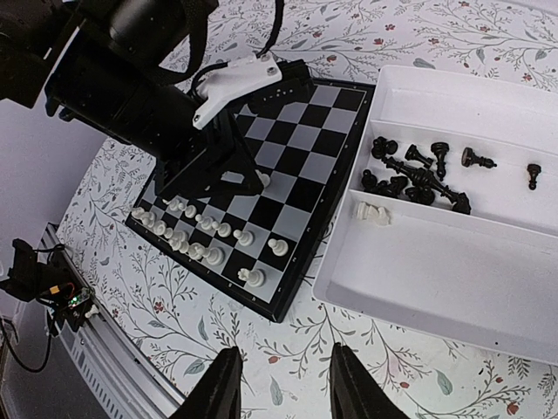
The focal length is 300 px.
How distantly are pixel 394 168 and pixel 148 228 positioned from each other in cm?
31.1

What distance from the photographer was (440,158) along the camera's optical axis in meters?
0.260

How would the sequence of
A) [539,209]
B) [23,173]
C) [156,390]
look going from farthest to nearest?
[23,173] > [156,390] > [539,209]

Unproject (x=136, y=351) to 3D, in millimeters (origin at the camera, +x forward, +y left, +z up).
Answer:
(328, 189, -188)

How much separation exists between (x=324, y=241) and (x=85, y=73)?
0.250 m

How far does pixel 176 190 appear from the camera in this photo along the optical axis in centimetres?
21.9

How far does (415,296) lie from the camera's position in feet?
0.770

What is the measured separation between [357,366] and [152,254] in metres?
0.360

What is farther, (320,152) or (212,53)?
(212,53)

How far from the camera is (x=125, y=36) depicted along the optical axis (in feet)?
0.445

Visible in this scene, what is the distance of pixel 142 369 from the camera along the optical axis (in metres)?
0.314

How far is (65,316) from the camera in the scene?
1.325 ft

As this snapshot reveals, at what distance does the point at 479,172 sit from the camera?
0.812 feet

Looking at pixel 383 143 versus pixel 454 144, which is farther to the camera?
pixel 383 143

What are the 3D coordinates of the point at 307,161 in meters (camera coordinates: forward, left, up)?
(0.313, -0.028, 0.049)

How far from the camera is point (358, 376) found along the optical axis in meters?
0.071

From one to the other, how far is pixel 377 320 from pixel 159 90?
10.10 inches
